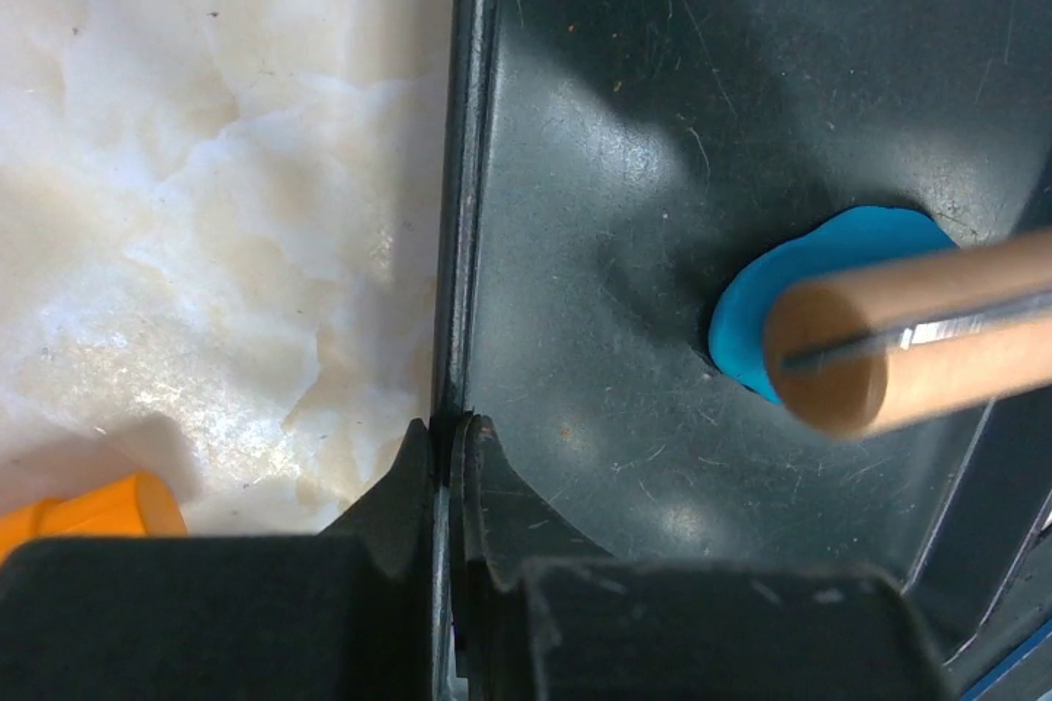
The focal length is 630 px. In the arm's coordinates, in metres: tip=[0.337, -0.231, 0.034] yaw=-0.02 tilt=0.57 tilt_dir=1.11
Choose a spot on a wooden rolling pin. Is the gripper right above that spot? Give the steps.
Wooden rolling pin: pixel (861, 383)
Where the gripper would land: (444, 412)
Gap right in the image: about 0.087 m
Gap up in the image: about 0.015 m
Image right, in the arm's axes = (cos(yaw), sin(yaw)) = (cos(-0.02), sin(-0.02)) = (1.000, -0.020)
Image up, in the arm's axes = (-sin(yaw), cos(yaw)) = (0.020, 1.000)
Move = gap right * image right + gap up * image up = 0.087 * (1.000, -0.020) + 0.015 * (0.020, 1.000) = (0.087, 0.013) m
New position = tip + move = (0.337, -0.231) + (0.087, 0.013) = (0.424, -0.218) m
Distance to move = sqrt(0.087^2 + 0.013^2) = 0.088 m
Lined up (within 0.02 m)? 0.088 >= 0.02, so no
